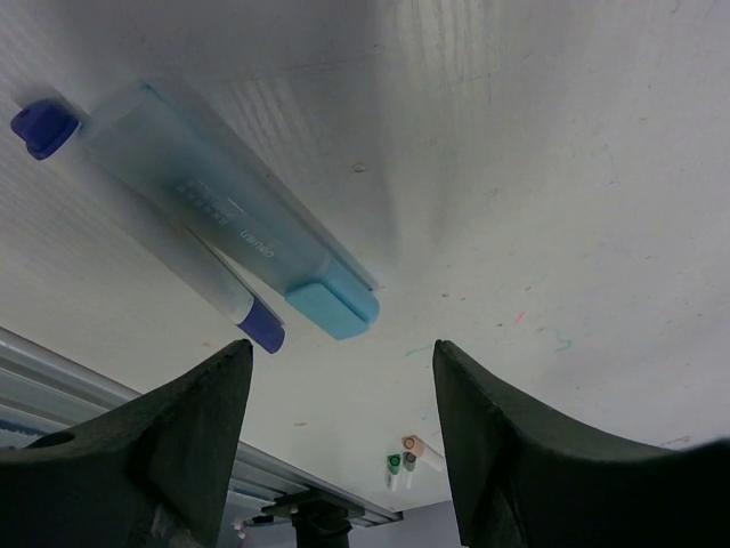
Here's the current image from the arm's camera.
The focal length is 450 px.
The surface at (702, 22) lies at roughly 112 millimeters from the camera.
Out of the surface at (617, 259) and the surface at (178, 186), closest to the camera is the surface at (178, 186).
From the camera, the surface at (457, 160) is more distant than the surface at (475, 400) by 36 millimeters.
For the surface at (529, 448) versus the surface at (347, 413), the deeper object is the surface at (347, 413).
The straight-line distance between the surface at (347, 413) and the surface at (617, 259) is 192 millimeters.
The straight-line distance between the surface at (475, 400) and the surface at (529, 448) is 30 millimeters.
